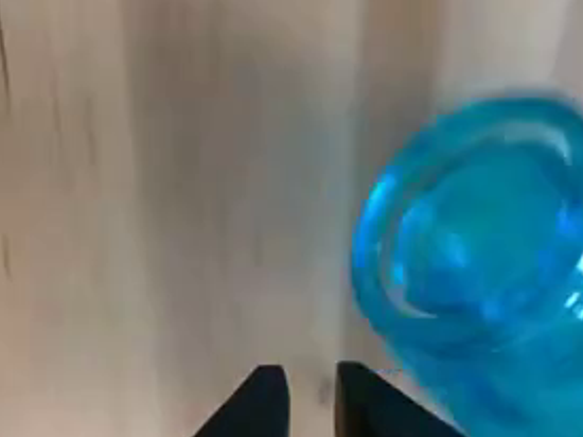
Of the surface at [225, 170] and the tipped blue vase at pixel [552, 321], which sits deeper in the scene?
The tipped blue vase at pixel [552, 321].

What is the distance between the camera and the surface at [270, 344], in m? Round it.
0.16 metres.

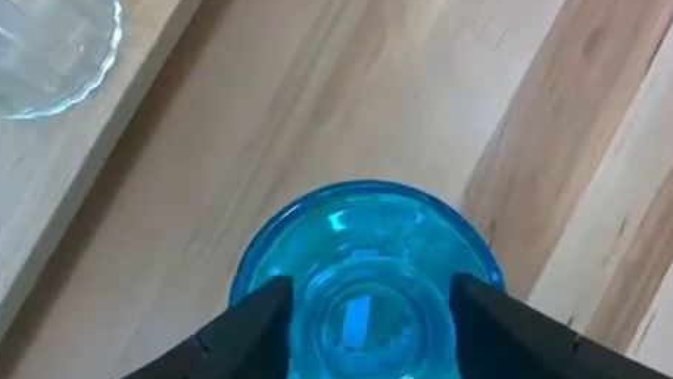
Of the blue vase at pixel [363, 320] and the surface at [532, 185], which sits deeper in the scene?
The surface at [532, 185].

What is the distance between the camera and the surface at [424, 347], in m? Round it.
0.11 metres.

